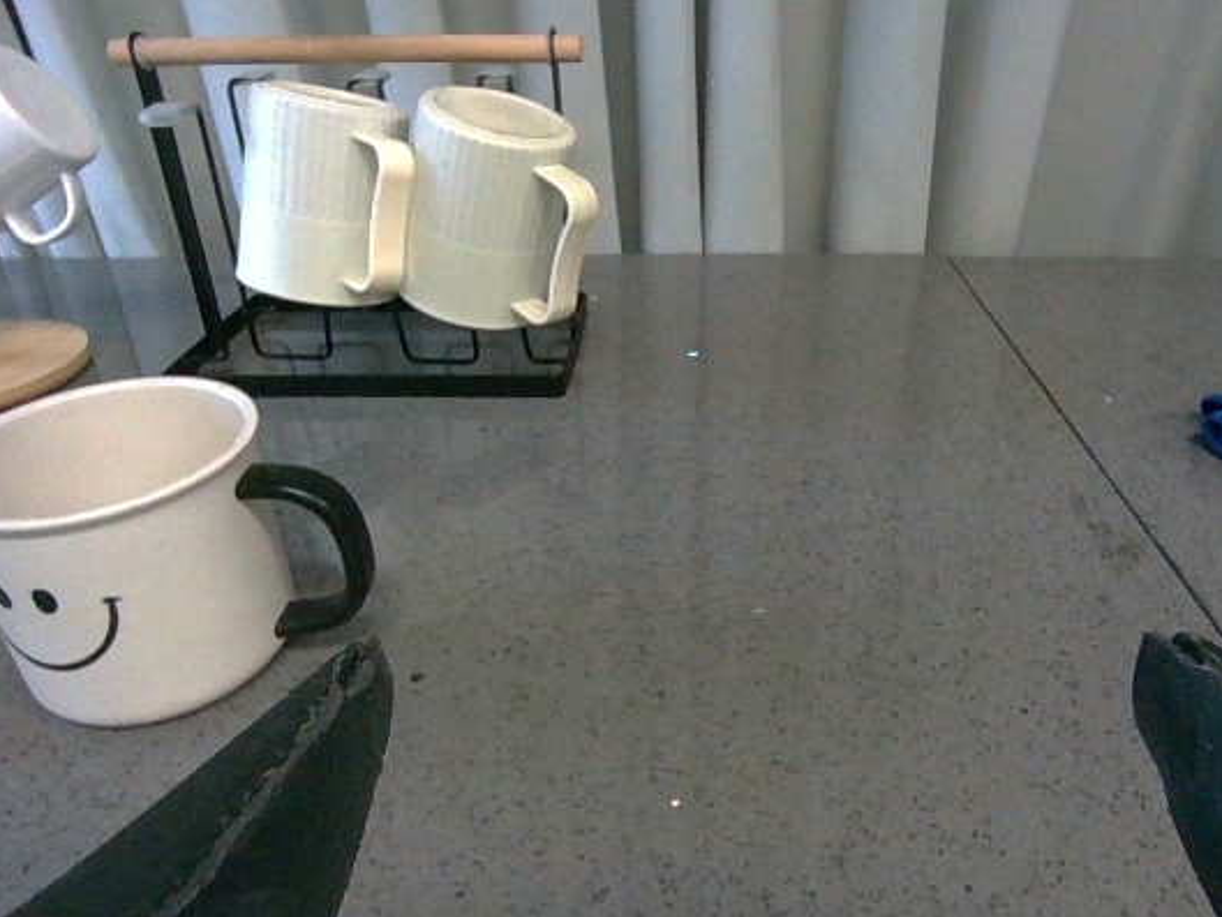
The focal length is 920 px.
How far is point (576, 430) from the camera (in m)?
0.477
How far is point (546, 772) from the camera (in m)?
0.284
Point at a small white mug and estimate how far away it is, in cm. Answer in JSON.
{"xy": [326, 165], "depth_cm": 43.6}
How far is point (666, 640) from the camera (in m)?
0.336
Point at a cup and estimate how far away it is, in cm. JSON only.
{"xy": [112, 527], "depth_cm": 26.1}
